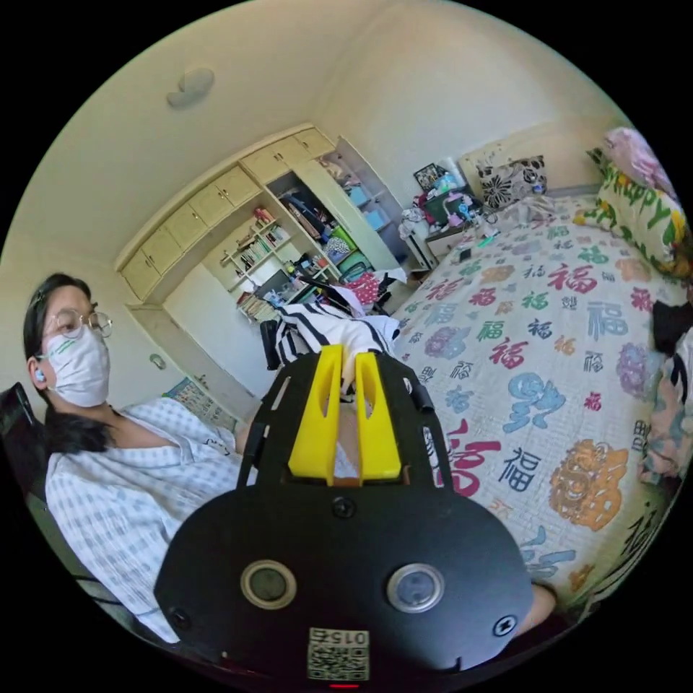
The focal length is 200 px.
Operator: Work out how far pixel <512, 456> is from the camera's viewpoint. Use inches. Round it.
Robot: Maybe 11 inches.
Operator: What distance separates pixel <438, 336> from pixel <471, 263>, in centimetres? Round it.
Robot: I get 56 centimetres.
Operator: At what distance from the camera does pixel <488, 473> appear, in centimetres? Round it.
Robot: Looks like 28 centimetres.
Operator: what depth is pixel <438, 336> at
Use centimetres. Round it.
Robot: Close to 66 centimetres.
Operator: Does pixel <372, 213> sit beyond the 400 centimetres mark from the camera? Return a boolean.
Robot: False
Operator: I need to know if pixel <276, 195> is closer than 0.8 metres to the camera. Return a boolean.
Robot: False
